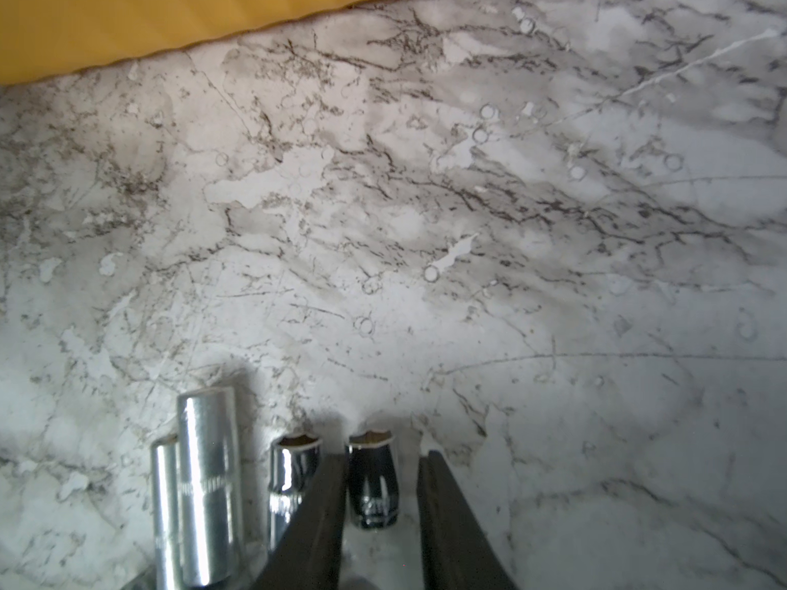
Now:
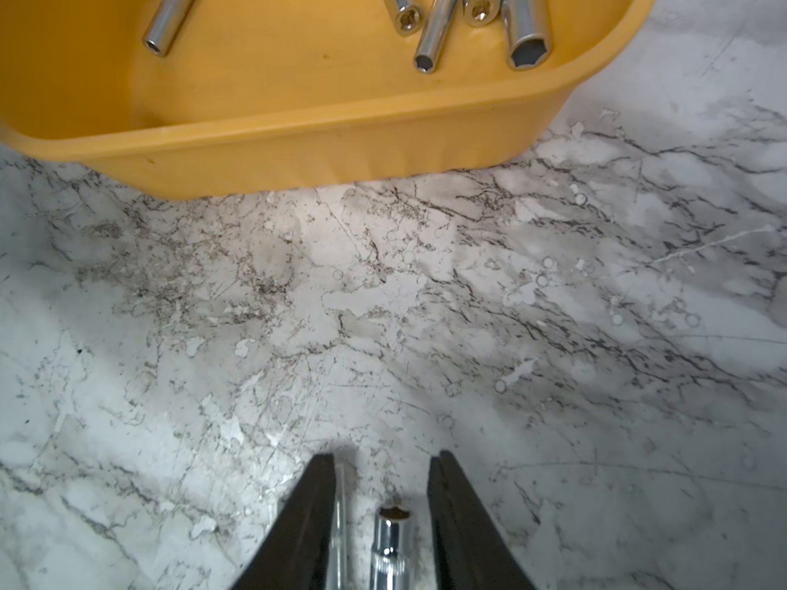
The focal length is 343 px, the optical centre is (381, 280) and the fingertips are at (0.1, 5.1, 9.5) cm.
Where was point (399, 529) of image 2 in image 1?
[299, 459]
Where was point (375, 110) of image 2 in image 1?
out of view
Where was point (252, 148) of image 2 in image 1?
out of view
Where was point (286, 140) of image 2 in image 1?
out of view
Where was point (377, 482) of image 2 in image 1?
[282, 408]
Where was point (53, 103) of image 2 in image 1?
out of view
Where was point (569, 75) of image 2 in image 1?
out of view
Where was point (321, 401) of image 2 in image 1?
[209, 318]
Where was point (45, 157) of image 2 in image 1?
out of view
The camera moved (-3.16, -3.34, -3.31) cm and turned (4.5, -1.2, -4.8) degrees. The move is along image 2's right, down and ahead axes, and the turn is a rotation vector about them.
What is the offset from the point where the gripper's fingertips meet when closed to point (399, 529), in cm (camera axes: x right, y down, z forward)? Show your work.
Match in image 1: (299, 459)
Lens distortion: small
Corrected for the turn = (299, 459) rotated by (-4.5, 1.2, 4.8) degrees = (287, 486)
Shift in x = 287 − 399 = -112 px
Pixels from centre = 287 − 381 = -94 px
Depth = (focal length × move right − pixels from centre × move ahead) ÷ shift = (343 × (-3.16) − (-94) × (-3.31)) ÷ (-112) = (-1083.88 − 311.14) ÷ (-112) = -1395.02 ÷ (-112) = 12.5 cm
Right of the camera ≈ 0.6 cm
Down from the camera ≈ 8.5 cm
Offset = (right, down, depth) − fingertips = (0.6, 8.5, 12.5) − (0.1, 5.1, 9.5) = (0.5, 3.4, 3.0) cm
Between the fingers? no
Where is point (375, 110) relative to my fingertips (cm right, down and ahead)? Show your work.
Match in image 1: out of view, so can't triangulate
Estimated depth ≈ 10.4 cm
Right of the camera ≈ -0.2 cm
Down from the camera ≈ -4.8 cm
Offset = (right, down, depth) − fingertips = (-0.2, -4.8, 10.4) − (0.1, 5.1, 9.5) = (-0.3, -9.9, 0.9) cm
Between the fingers? no
